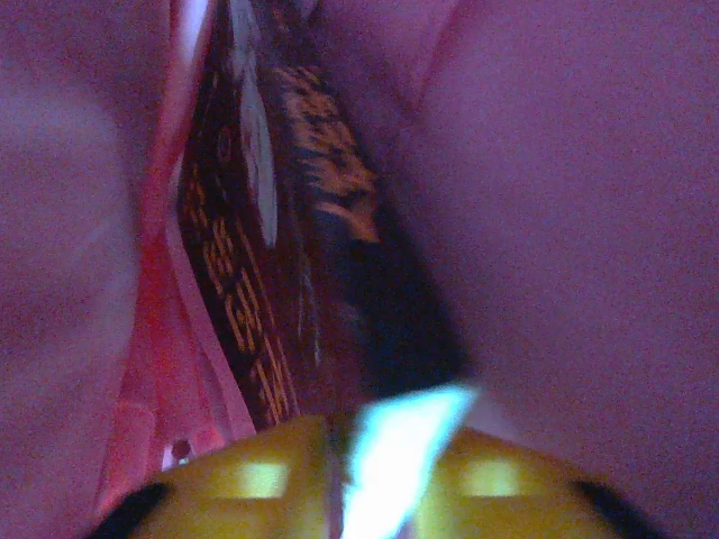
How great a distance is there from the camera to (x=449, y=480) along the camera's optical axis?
7.0cm

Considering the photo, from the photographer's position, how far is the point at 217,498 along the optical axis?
6.1 centimetres

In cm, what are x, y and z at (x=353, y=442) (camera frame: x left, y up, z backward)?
(0.1, -3.1, -8.1)

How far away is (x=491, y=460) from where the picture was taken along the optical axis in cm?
7.0

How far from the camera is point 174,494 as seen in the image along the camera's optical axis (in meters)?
0.061

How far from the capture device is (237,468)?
0.070 metres

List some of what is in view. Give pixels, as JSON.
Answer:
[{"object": "dark books", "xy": [235, 281]}]

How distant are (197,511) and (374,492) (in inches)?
1.51

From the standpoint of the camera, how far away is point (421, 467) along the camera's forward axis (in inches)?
2.64

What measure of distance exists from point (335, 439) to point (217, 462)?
2.3cm

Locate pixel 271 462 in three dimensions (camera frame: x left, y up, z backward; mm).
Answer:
(15, -31, -71)

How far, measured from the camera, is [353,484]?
85mm

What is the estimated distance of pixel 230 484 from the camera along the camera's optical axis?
6.9 centimetres
